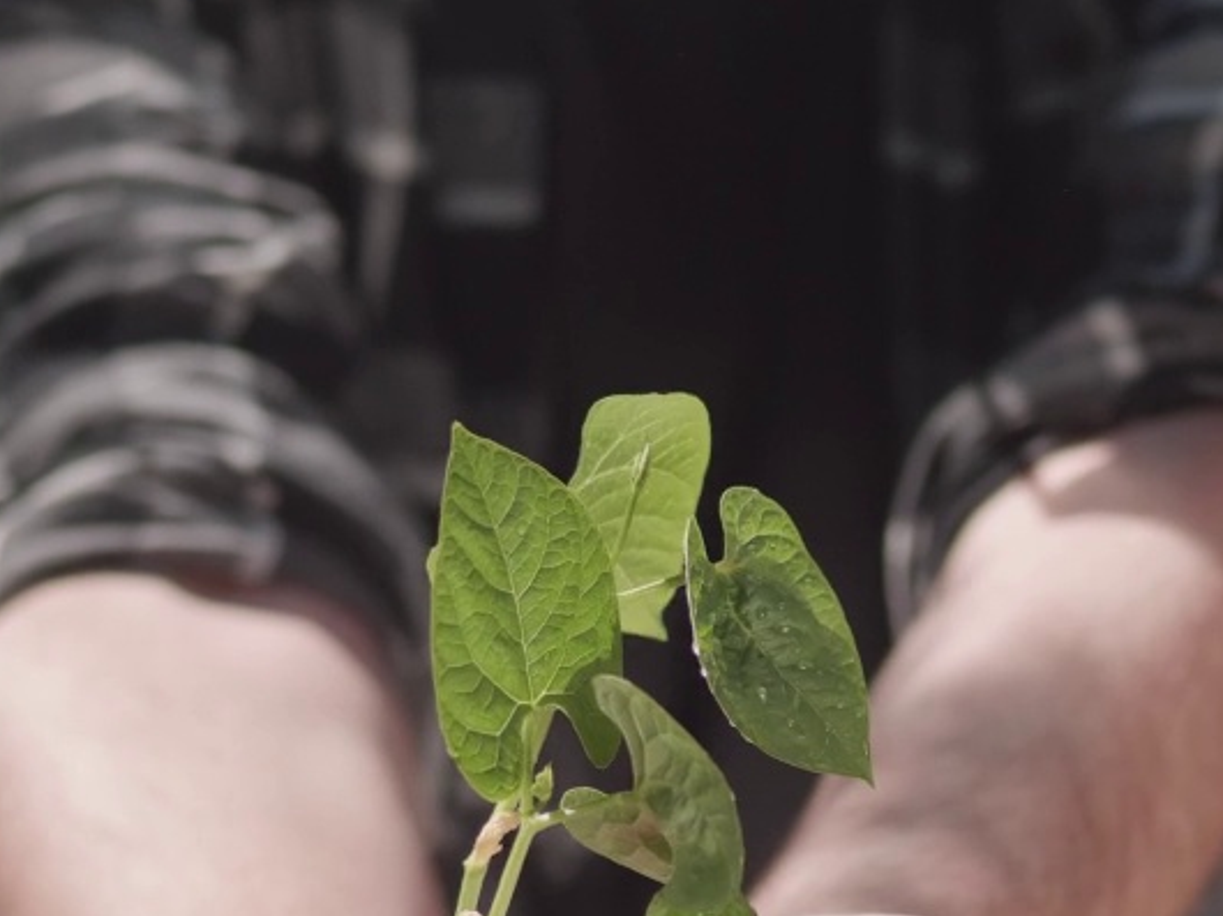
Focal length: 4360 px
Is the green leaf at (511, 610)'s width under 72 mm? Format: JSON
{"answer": true}
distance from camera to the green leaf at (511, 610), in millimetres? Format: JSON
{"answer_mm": 871}
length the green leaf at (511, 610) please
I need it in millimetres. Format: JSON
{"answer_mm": 70}
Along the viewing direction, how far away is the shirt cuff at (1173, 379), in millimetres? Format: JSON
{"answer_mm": 1108}
